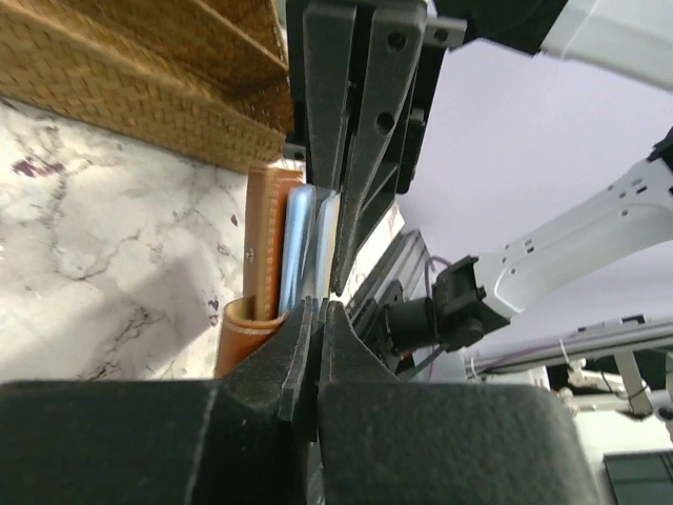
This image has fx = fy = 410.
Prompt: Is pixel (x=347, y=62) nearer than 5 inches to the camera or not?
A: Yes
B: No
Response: B

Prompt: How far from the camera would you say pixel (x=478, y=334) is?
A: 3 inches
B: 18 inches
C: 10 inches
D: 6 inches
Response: B

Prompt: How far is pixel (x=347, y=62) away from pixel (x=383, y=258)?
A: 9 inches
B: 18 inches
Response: B

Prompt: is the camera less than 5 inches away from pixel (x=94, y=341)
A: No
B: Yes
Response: A

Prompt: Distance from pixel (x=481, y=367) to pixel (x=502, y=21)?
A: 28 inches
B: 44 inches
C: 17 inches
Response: A

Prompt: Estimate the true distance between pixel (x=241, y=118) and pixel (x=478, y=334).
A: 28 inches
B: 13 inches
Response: B

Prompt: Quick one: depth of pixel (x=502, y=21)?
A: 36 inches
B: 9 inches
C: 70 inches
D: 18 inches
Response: B

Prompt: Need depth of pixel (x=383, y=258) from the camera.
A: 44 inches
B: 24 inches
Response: B

